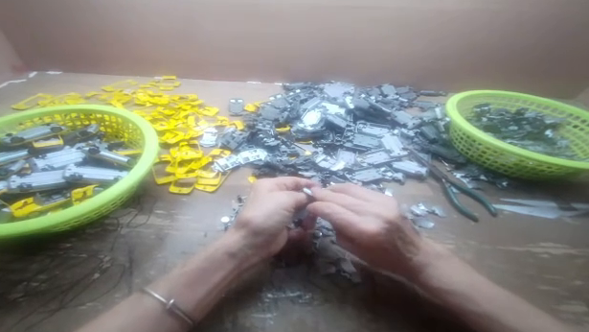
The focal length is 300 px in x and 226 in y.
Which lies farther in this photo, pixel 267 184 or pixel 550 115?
pixel 550 115

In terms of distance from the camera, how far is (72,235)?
31.1cm

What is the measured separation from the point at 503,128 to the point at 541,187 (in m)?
0.129

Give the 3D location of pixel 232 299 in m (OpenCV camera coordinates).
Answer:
(-0.057, 0.156, 0.282)

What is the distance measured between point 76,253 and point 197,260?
159 millimetres

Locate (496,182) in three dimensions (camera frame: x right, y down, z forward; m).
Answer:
(0.272, 0.028, 0.446)

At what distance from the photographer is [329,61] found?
621 millimetres

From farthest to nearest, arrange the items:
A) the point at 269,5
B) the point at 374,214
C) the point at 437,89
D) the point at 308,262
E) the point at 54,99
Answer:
the point at 437,89
the point at 269,5
the point at 54,99
the point at 308,262
the point at 374,214

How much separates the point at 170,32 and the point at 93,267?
563 millimetres

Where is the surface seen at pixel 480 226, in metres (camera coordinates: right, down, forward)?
(0.215, 0.091, 0.388)

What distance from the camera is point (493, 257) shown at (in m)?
0.353

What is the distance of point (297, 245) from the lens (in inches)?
13.02

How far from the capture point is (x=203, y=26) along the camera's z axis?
55.5 cm

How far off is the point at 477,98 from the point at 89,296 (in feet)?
2.036

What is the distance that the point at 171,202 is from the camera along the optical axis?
35.8cm

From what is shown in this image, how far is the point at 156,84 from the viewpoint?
1.870 feet

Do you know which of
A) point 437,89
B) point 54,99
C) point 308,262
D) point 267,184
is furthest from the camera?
point 437,89

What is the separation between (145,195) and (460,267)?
332 mm

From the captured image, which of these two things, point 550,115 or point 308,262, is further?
point 550,115

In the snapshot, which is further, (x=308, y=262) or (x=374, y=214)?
(x=308, y=262)

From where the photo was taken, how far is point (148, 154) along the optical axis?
310mm

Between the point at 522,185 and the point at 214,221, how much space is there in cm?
41.6

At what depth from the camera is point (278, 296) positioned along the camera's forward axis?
11.52 inches
